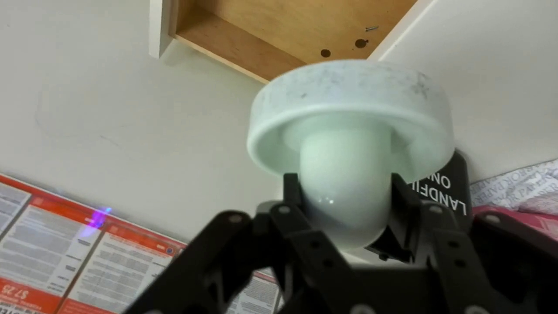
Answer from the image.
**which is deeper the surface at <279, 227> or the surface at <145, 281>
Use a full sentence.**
For the surface at <279, 227> versus the surface at <145, 281>, the deeper object is the surface at <145, 281>.

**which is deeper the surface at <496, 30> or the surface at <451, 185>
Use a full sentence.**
For the surface at <496, 30> versus the surface at <451, 185>, the deeper object is the surface at <451, 185>.

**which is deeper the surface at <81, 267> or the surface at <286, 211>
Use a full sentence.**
For the surface at <81, 267> versus the surface at <286, 211>, the deeper object is the surface at <81, 267>.

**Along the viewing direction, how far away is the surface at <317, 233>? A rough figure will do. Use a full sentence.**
The surface at <317, 233> lies at roughly 10 centimeters from the camera.

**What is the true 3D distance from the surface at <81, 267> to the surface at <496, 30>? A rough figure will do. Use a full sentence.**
The surface at <496, 30> lies at a distance from the surface at <81, 267> of about 60 centimeters.

